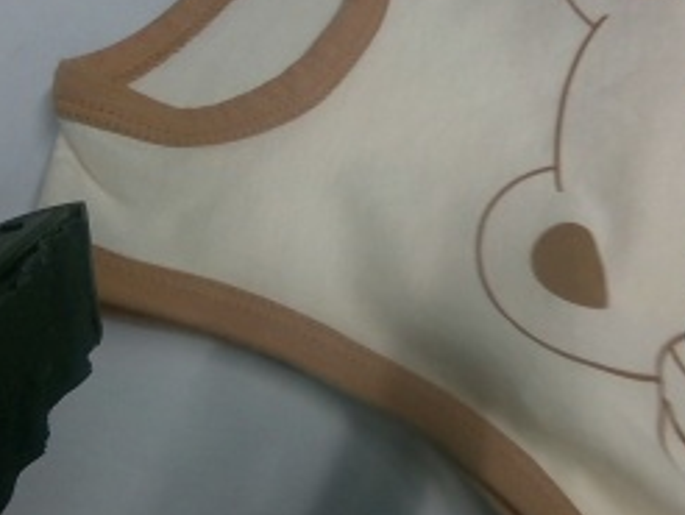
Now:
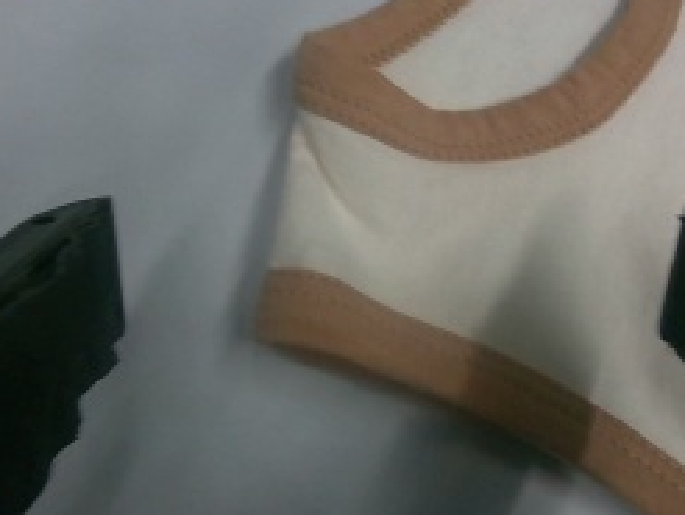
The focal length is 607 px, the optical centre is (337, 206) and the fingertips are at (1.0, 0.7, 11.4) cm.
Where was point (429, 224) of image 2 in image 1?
[170, 195]
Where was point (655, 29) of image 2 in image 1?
[361, 27]
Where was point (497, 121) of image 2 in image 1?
[229, 111]
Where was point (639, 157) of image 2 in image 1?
[348, 127]
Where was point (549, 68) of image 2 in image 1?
[277, 66]
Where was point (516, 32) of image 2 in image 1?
[250, 41]
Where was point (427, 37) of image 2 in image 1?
[175, 53]
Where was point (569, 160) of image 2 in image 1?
[289, 135]
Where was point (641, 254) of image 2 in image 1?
[349, 201]
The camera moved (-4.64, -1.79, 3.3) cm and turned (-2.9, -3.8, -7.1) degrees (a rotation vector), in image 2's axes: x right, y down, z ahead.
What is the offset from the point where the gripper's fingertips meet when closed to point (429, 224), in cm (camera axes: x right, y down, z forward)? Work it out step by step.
Same point in image 1: (170, 195)
Lens distortion: small
Without the rotation = (170, 195) rotated by (2.9, 3.8, 7.1) degrees = (217, 147)
Shift in x = 217 - 429 = -212 px
Pixels from centre = 217 - 337 = -120 px
Depth = (focal length * move right - pixels from centre * move ahead) / shift = (607 * (-4.64) - (-120) * 3.3) / (-212) = (-2816.48 - (-396)) / (-212) = -2420.48 / (-212) = 11.4 cm
Right of the camera = (x - centre x) * depth / focal length = (429 - 337) * 11.4 / 607 = 1.7 cm
Down from the camera = (y - centre y) * depth / focal length = (224 - 206) * 11.4 / 607 = 0.3 cm
Offset = (right, down, depth) - fingertips = (1.7, 0.3, 11.4) - (1.0, 0.7, 11.4) = (0.7, -0.4, 0.0) cm
Would the fingertips close on that exact spot? yes
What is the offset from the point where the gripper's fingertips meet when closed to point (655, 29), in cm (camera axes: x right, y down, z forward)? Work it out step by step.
Same point in image 1: (361, 27)
Lens distortion: small
Without the rotation = (361, 27) rotated by (2.9, 3.8, 7.1) degrees = (427, -1)
Shift in x = 427 - 655 = -228 px
Pixels from centre = 427 - 337 = 90 px
Depth = (focal length * move right - pixels from centre * move ahead) / shift = (607 * (-4.64) - 90 * 3.3) / (-228) = (-2816.48 - 297) / (-228) = -3113.48 / (-228) = 13.7 cm
Right of the camera: about 7.3 cm
Down from the camera: about -4.1 cm
Offset = (right, down, depth) - fingertips = (7.3, -4.1, 13.7) - (1.0, 0.7, 11.4) = (6.3, -4.8, 2.3) cm
Would the fingertips close on that exact spot? no
